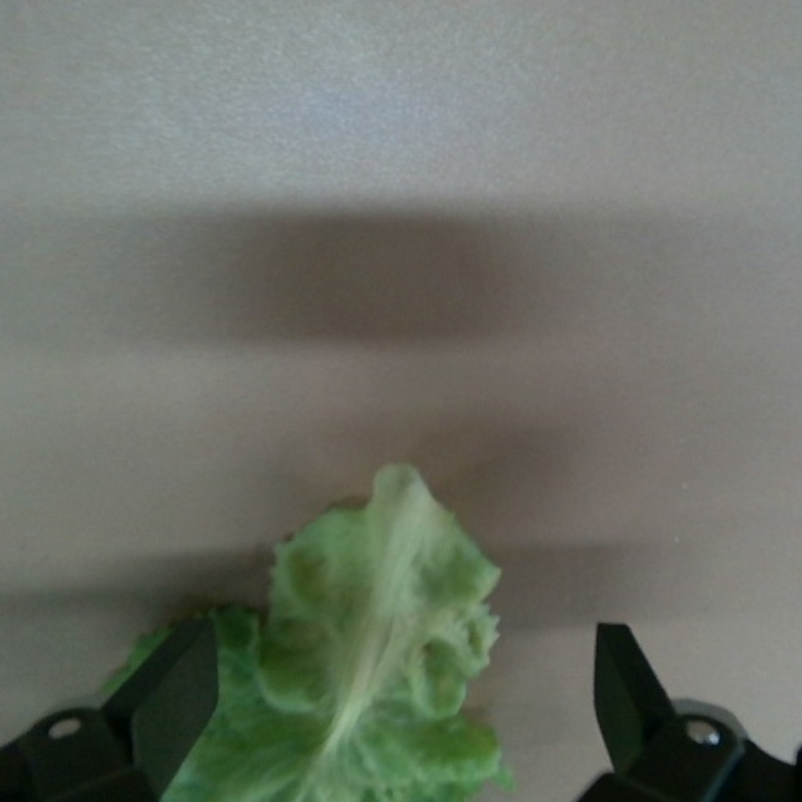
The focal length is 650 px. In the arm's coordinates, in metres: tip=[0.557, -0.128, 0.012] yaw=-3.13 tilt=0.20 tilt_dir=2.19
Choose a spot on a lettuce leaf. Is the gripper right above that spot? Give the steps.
Lettuce leaf: at (366, 685)
Where the gripper would land: (410, 639)
Offset right in the picture ≈ -0.012 m
Offset up in the picture ≈ -0.010 m
Picture right, in the arm's axes = (cos(yaw), sin(yaw)) = (cos(-3.13), sin(-3.13)) = (-1.000, -0.012)
Picture up, in the arm's axes = (-sin(yaw), cos(yaw)) = (0.012, -1.000)
Move = offset right · picture right + offset up · picture up = -0.012 · (-1.000, -0.012) + (-0.010) · (0.012, -1.000) = (0.012, 0.010) m
New position = tip + move = (0.557, -0.128) + (0.012, 0.010) = (0.569, -0.118) m
Length of the move = √(0.012² + 0.010²) = 0.016 m
Lined up (within 0.02 m)? 0.016 < 0.02, so yes
